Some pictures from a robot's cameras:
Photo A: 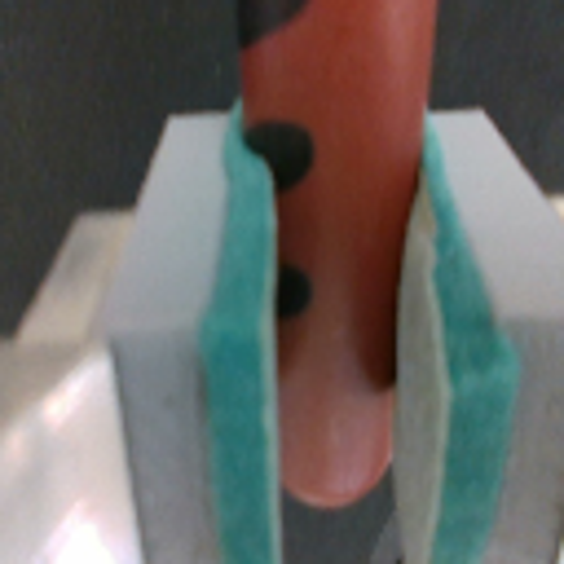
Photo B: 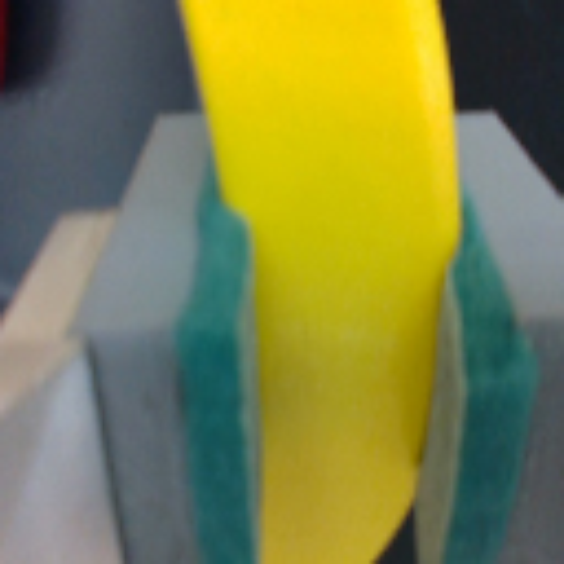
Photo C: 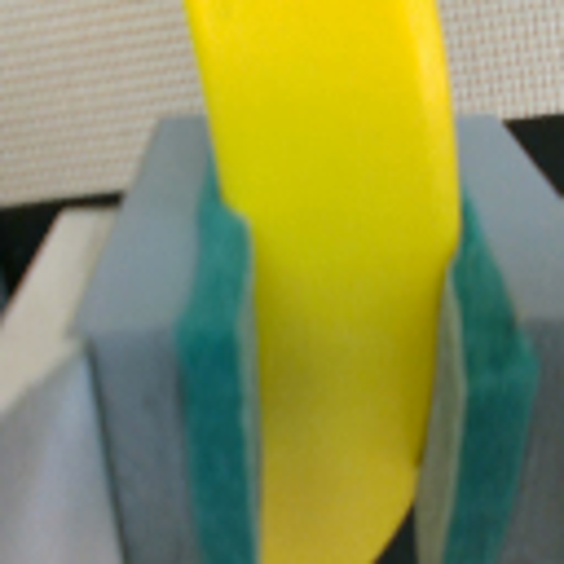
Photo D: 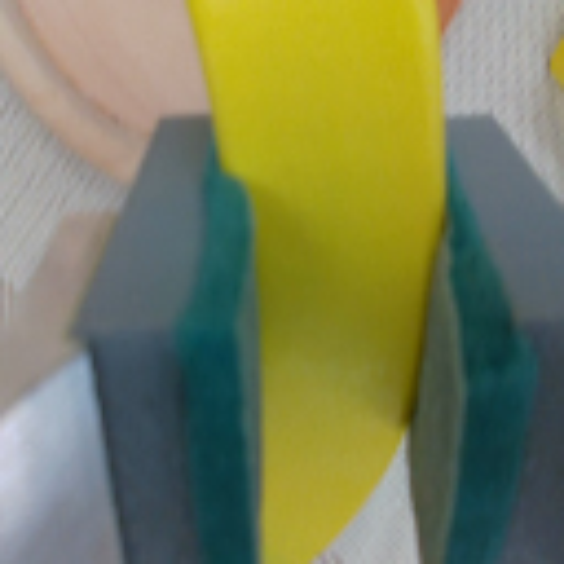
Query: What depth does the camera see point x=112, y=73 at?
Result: 14.8 cm
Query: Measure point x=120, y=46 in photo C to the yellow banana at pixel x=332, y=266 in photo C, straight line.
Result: 9.8 cm
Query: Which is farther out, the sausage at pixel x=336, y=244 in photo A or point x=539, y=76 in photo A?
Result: point x=539, y=76 in photo A
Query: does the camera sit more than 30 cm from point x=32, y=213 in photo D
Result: no
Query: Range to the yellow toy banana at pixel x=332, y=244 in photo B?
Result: 6.1 cm
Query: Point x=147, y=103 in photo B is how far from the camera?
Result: 18.2 cm
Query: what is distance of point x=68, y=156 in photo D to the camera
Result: 15.6 cm
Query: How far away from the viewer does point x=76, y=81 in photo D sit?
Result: 14.8 cm
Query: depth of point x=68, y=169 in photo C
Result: 14.6 cm
